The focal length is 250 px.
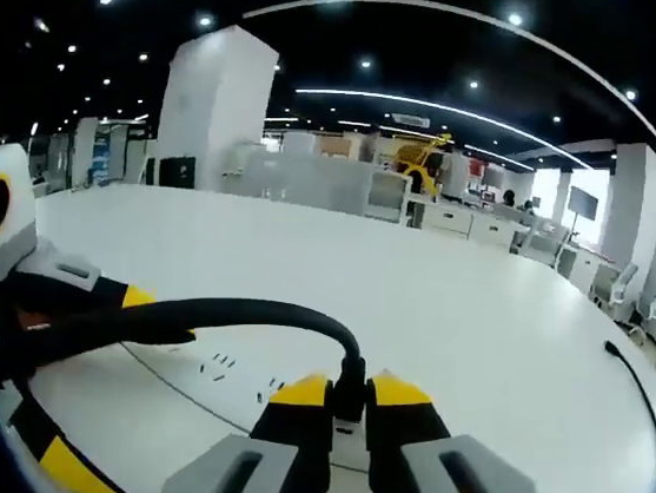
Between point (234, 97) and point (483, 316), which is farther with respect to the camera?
point (234, 97)

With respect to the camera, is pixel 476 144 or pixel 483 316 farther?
pixel 476 144

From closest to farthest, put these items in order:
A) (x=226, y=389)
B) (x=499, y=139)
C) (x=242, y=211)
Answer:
(x=226, y=389), (x=242, y=211), (x=499, y=139)

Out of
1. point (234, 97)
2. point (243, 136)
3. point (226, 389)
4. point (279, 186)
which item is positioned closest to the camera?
point (226, 389)

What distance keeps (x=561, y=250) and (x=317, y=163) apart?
213.2 cm

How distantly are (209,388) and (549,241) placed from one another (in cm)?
236.7

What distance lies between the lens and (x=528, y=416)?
102 millimetres

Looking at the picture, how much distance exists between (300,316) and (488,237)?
80.81 inches

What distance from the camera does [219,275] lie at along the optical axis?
262 mm

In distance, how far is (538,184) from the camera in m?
4.51

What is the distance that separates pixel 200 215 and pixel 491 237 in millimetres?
1965

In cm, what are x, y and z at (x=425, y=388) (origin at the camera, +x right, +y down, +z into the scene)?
(6.5, 9.7, 14.1)

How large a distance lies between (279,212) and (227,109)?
95.82 inches

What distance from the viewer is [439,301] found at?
267 millimetres

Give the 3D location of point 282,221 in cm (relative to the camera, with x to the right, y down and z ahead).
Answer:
(-9.9, -5.5, 53.2)

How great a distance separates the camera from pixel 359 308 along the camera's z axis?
236mm

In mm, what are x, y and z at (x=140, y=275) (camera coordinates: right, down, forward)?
(-218, 30, 228)

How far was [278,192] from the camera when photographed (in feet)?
2.58

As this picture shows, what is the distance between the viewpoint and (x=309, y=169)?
75.3 centimetres

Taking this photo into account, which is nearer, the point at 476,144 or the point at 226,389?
the point at 226,389

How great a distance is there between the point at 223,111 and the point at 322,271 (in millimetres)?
2695

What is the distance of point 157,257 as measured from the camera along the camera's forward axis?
0.908 ft

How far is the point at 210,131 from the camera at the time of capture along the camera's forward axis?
2181 millimetres
